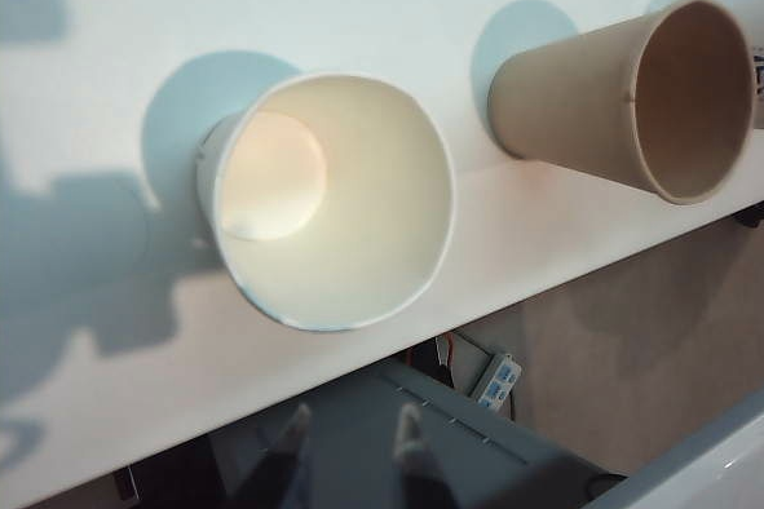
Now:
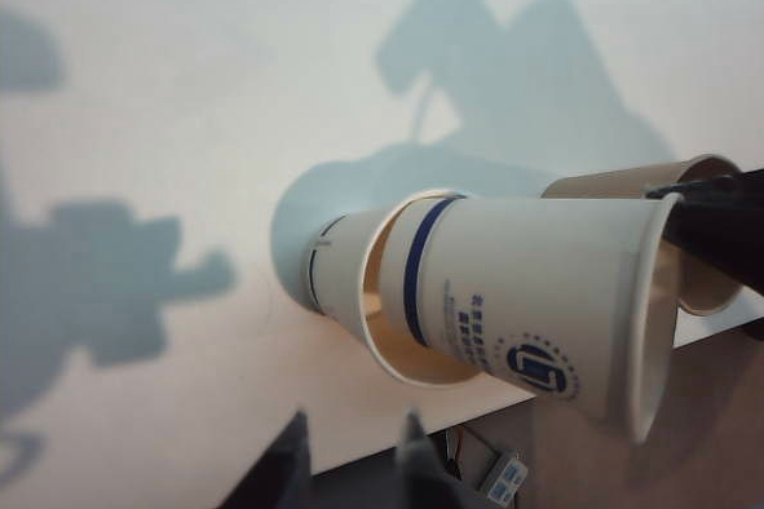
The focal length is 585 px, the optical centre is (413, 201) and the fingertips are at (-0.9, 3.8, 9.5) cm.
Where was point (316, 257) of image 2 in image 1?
[197, 174]
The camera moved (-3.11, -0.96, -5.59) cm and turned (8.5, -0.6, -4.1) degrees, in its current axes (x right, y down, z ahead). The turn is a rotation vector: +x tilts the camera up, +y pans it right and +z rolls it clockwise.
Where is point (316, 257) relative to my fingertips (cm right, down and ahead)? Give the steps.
Match in image 1: (197, 174)
Lens distortion: small
Without the rotation = (197, 174) rotated by (-8.5, 0.6, 4.1) degrees = (203, 246)
Parallax in x = 203 - 316 = -113 px
Pixels from centre = 203 - 413 = -210 px
Depth = (focal length * move right - pixels from centre * move ahead) / parallax = (585 * (-3.11) - (-210) * (-5.59)) / (-113) = (-1819.35 - 1173.9) / (-113) = -2993.25 / (-113) = 26.5 cm
Right of the camera = (x - centre x) * depth / focal length = (316 - 413) * 26.5 / 585 = -4.4 cm
Down from the camera = (y - centre y) * depth / focal length = (257 - 201) * 26.5 / 585 = 2.5 cm
From the fingertips = (right, down, depth) - fingertips = (-4.4, 2.5, 26.5) - (-0.9, 3.8, 9.5) = (-3.5, -1.3, 17.0) cm
Between the fingers? no
